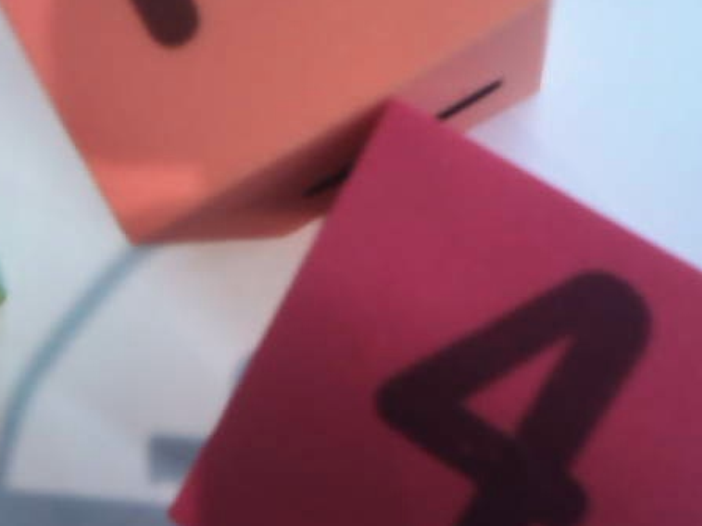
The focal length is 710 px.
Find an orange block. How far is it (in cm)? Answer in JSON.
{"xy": [219, 43], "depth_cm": 7.3}
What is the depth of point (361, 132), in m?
0.08
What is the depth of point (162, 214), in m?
0.07
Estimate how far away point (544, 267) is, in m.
0.07
